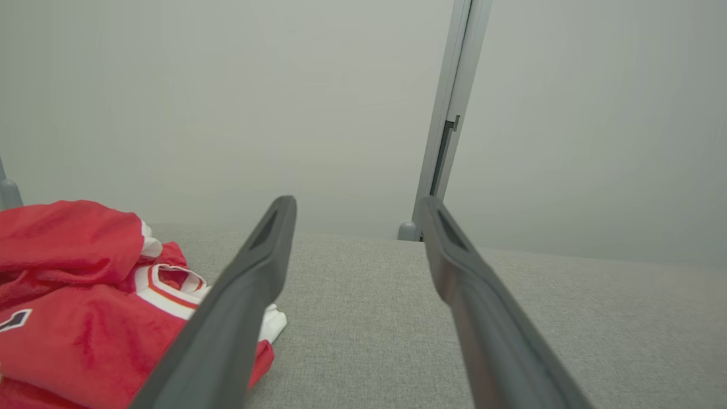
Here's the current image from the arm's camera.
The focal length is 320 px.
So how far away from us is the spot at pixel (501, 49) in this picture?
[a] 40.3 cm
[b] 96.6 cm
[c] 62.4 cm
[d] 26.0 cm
c
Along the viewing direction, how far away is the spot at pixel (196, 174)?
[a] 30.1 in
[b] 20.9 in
a
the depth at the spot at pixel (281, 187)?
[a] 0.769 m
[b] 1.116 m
a
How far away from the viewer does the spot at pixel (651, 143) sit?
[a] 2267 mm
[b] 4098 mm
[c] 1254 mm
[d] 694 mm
d
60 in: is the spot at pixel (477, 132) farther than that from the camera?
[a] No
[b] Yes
a
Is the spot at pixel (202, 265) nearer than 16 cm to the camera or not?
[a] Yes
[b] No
b
